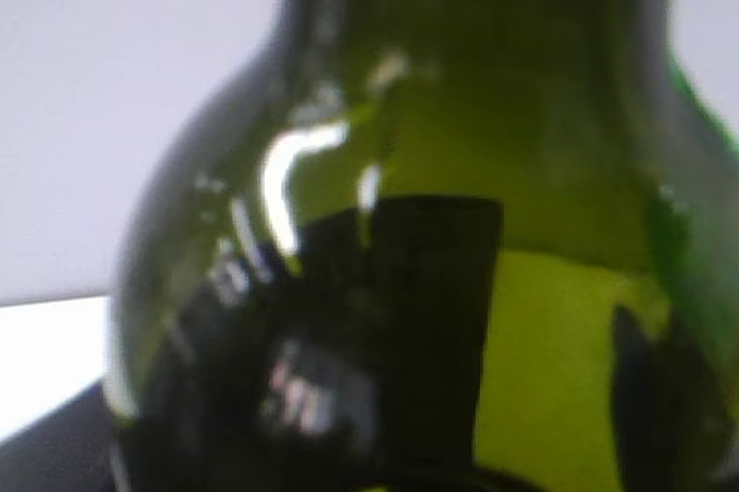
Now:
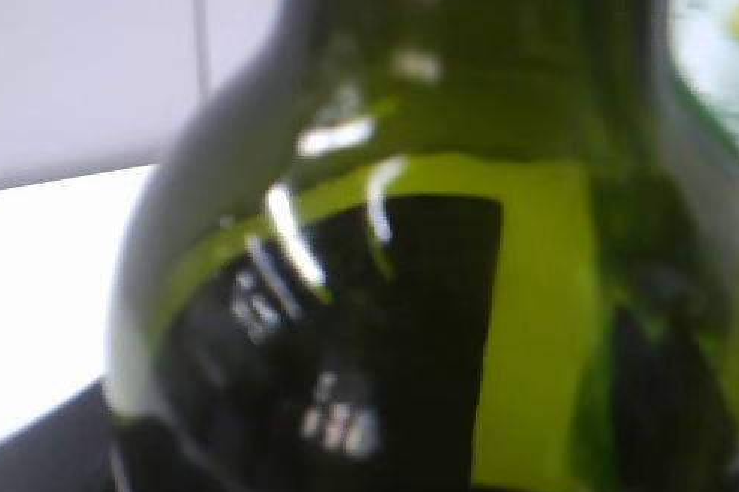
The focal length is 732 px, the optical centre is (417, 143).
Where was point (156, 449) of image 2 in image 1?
on the gripper
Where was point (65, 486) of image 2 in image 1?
on the gripper
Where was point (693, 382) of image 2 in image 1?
on the gripper
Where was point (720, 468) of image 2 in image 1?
on the gripper
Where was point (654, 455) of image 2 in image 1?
on the gripper
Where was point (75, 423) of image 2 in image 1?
on the gripper
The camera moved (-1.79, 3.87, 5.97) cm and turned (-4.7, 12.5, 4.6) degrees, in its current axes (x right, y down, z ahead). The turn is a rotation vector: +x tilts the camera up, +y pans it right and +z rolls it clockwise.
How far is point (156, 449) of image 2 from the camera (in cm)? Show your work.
Same point in image 1: it moves with the camera, so can't triangulate
Depth by eye ≈ 8.0 cm
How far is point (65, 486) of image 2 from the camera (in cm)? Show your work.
Same point in image 1: it moves with the camera, so can't triangulate
Depth by eye ≈ 6.7 cm
